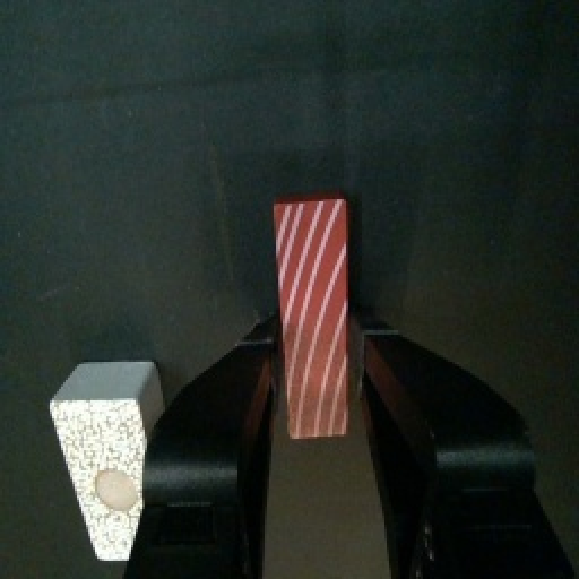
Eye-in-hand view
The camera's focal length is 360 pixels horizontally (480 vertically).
(1) What is the distance between the camera and the white speckled wedge seen at 107,442? Tell me briefly.
Solution: Roughly 5in from the viewpoint.
(2) Is the matte black table seen at 136,139 in excess of 3in from the lens? Return a boolean.
Solution: True
(3) Camera-to-salmon seen at 313,306 range? Tell me briefly.
Solution: Roughly 5in.
(4) Who is nearer to the camera, pixel 521,225 or pixel 186,491? Answer in a sentence.
Solution: That's pixel 186,491.
